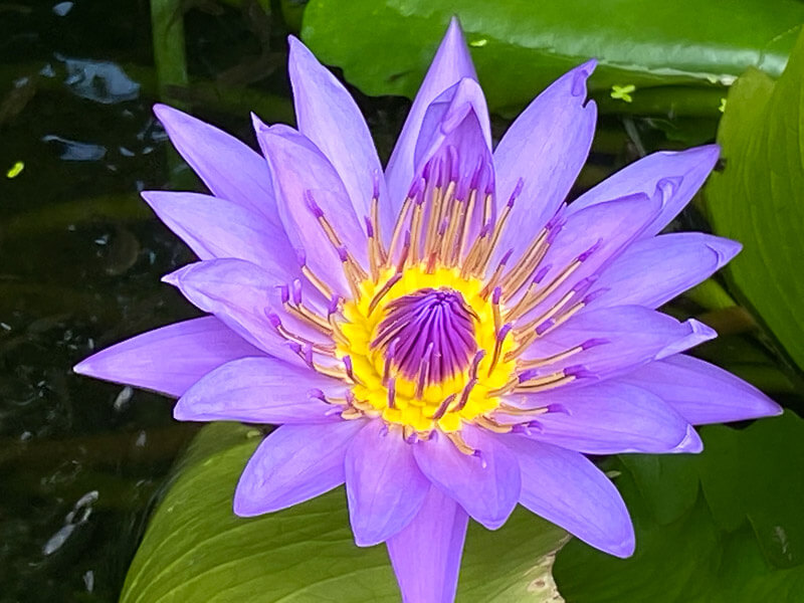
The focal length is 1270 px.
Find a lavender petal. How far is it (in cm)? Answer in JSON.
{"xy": [170, 355], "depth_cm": 22.2}
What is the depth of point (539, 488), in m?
0.22
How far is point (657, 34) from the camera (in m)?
0.29
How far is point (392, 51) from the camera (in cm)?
30.5
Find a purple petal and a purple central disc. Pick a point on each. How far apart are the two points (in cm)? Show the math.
Purple petal: pixel (337, 131), depth ≈ 23.6 cm
Purple central disc: pixel (427, 335), depth ≈ 22.7 cm
Offset in the image plane ≈ 4.1 cm
Depth offset = 23.6 - 22.7 = 0.9 cm
Total distance = √(offset in the image plane² + depth offset²) = √(4.1² + 0.9²) = 4.2 cm
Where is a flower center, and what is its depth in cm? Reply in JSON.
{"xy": [425, 349], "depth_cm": 22.9}
